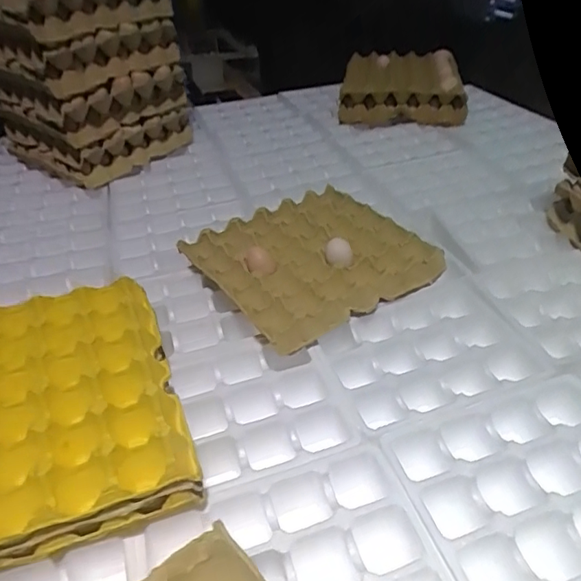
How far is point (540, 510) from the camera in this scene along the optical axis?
447 mm

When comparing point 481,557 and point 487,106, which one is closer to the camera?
point 481,557

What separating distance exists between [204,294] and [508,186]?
62.3 cm

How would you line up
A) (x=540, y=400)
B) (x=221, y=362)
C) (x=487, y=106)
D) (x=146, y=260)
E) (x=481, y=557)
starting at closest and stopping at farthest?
(x=481, y=557) → (x=540, y=400) → (x=221, y=362) → (x=146, y=260) → (x=487, y=106)

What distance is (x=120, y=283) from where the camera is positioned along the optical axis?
62.2 cm

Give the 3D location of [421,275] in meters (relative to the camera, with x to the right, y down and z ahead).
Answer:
(0.183, -0.021, 0.699)

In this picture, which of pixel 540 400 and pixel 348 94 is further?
pixel 348 94

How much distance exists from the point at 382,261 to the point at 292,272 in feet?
0.432

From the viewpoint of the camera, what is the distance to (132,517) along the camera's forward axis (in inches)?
16.49

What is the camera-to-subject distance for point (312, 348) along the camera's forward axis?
61.3 cm

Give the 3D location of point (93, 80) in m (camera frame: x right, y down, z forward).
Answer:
(-0.423, -0.451, 1.072)

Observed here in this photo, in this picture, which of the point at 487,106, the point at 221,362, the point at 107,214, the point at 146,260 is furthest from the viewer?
the point at 487,106

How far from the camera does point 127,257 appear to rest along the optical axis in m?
0.813

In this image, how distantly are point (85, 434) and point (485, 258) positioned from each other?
2.021 ft

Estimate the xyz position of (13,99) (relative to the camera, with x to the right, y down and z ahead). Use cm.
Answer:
(-65.9, -45.5, 119.0)

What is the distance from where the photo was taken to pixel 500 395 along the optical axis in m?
0.554

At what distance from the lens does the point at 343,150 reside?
110.3cm

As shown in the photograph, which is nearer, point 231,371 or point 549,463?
point 549,463

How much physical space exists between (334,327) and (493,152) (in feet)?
2.253

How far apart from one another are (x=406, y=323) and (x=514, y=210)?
38.5 cm

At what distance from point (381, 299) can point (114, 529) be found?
41.7 centimetres

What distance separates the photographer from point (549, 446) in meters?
0.498

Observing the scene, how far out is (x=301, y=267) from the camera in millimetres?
695
